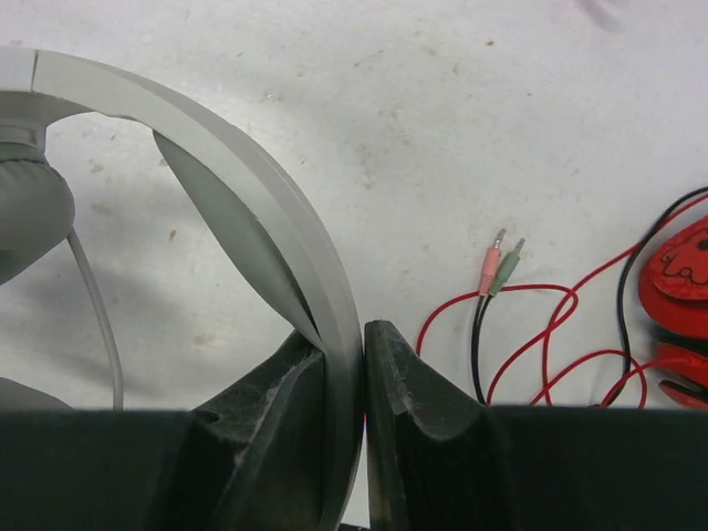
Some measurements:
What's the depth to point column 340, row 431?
roughly 0.111 metres
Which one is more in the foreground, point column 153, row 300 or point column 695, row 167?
point column 153, row 300
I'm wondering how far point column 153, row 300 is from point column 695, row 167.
roughly 0.393 metres
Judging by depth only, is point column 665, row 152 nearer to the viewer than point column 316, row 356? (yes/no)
no
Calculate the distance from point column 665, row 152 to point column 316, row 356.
roughly 0.355 metres
